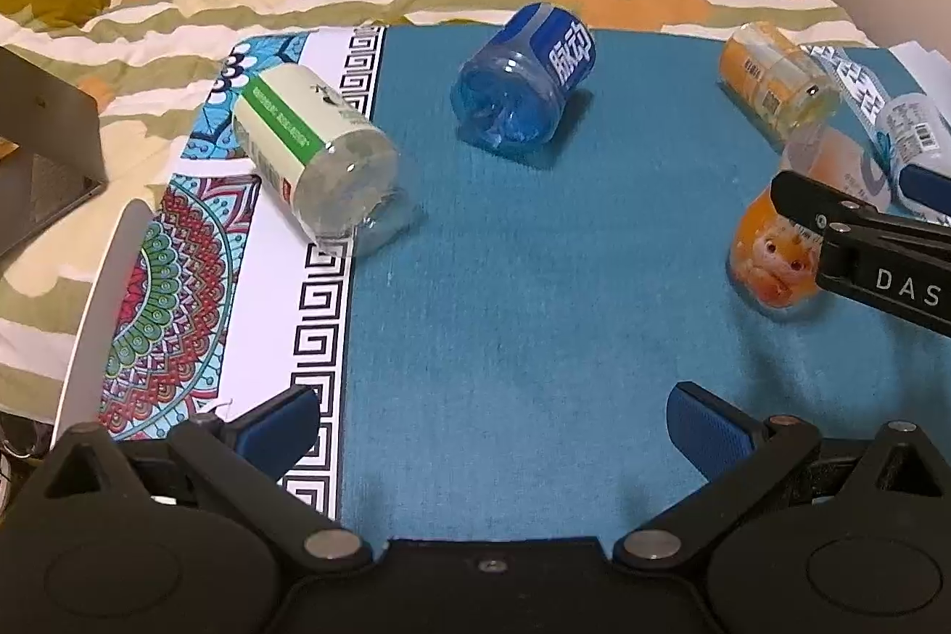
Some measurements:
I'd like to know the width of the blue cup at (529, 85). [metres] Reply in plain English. A grasp on the blue cup at (529, 85) requires a jaw opening of about 0.057 m.
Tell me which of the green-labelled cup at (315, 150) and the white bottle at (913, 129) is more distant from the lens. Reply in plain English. Comparing how far the green-labelled cup at (315, 150) and the white bottle at (913, 129) are from the camera, the farther is the white bottle.
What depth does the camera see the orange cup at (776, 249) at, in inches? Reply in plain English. From the viewpoint of this photo, the orange cup at (776, 249) is 9.1 in away.
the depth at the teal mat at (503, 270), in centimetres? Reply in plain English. In this image, the depth of the teal mat at (503, 270) is roughly 27.5 cm.
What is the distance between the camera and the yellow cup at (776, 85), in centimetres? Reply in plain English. The z-distance from the camera to the yellow cup at (776, 85) is 31.0 cm.
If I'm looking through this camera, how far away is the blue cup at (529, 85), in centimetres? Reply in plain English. The camera sees the blue cup at (529, 85) at a depth of 27.3 cm.
